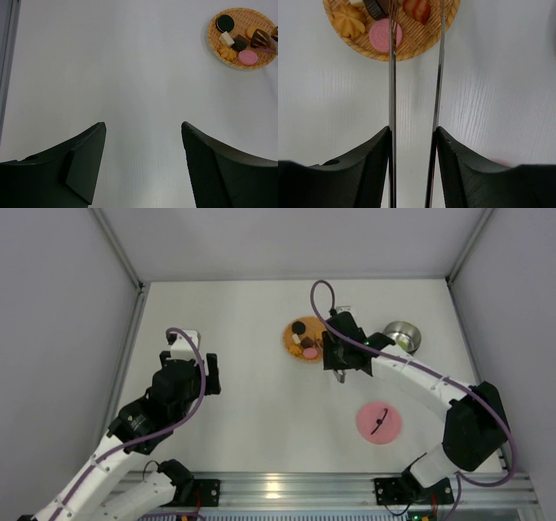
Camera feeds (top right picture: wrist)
### I'd like the distance from the camera to the yellow cookie at <349, 19>. (in cm)
around 21.2cm

### Which direction, left or right, aligns the end effector with the yellow cookie at <349, 19>?
left

